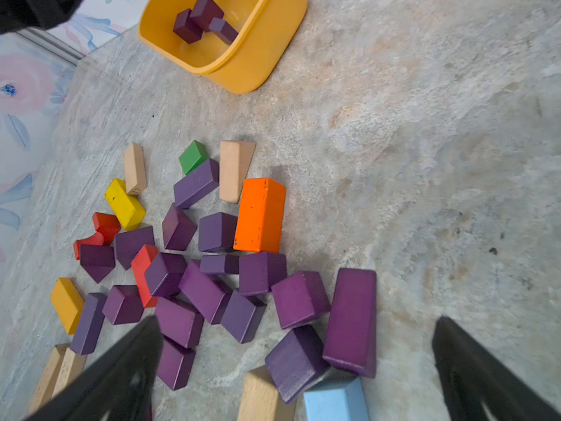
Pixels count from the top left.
With pixel x growing to the right, is the orange block @ (260,215)'s x-coordinate larger or smaller than the gripper's in the camera image? -> Smaller.
In the camera's view, which way would the orange block @ (260,215) need to slide to line up with the yellow block @ (124,205): left or right? -> Left.
If the column index for the pale blue block @ (334,401) were accidentally copied from the yellow block @ (124,205), would it be too small or too large, with columns numbered left to right? -> Too small.
If the pale blue block @ (334,401) had been mistakenly moved to exactly where the green block @ (192,156) is, which way would it need to go back in the image, left or right? -> Right.
Consider two claims. First: the yellow block @ (124,205) is farther from the lens than the pale blue block @ (334,401). Second: the pale blue block @ (334,401) is farther from the lens than the yellow block @ (124,205). Which one is wrong, the second claim or the first claim? -> The second claim.
Someone ordered these by distance from the lens, farthest first: the green block @ (192,156), then the pale blue block @ (334,401). Is that wrong or correct? -> Correct.
